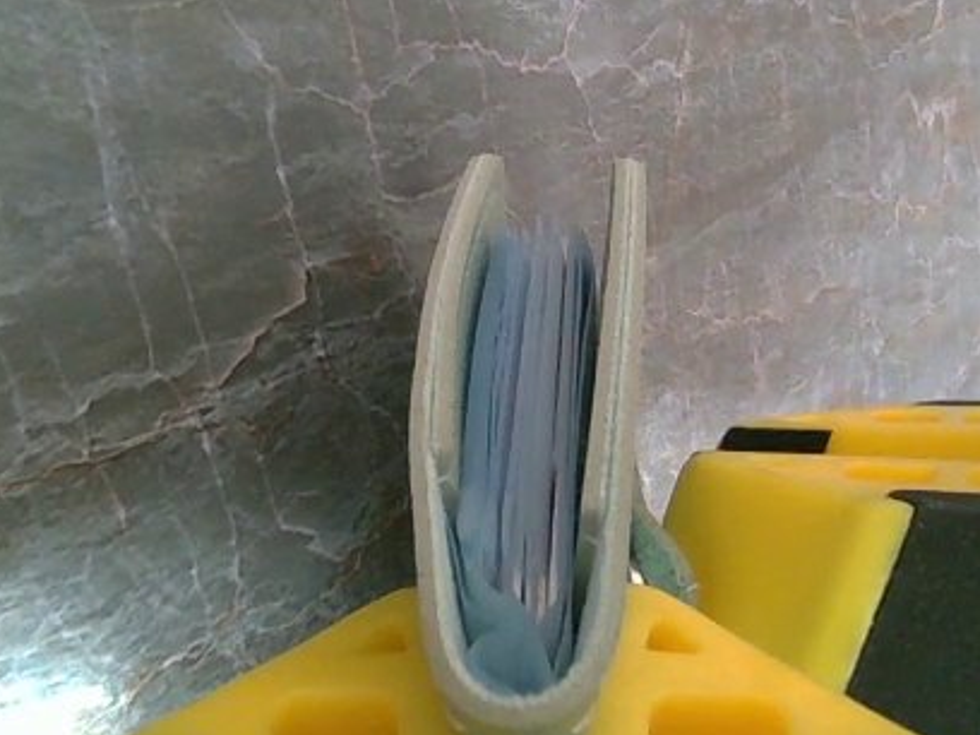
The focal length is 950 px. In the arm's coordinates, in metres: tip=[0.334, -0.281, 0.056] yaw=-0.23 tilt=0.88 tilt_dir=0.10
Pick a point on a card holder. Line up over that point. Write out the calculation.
Card holder: at (529, 445)
Where the gripper would land: (273, 528)
Gap right in the image ≈ -0.005 m (measured parallel to the ground, though from here the point appears right of the landing spot)
Gap up in the image ≈ 0.025 m
Image right, in the arm's axes = (cos(yaw), sin(yaw)) = (cos(-0.23), sin(-0.23)) = (0.974, -0.228)
Image up, in the arm's axes = (-sin(yaw), cos(yaw)) = (0.228, 0.974)
Move = gap right × image right + gap up × image up = -0.005 × (0.974, -0.228) + 0.025 × (0.228, 0.974) = (0.001, 0.025) m
Goal = tip + move = (0.334, -0.281) + (0.001, 0.025) = (0.335, -0.256) m
Distance to move = √(0.001² + 0.025²) = 0.025 m
Already lined up (within 0.02 m)? 0.025 ≥ 0.02, so no
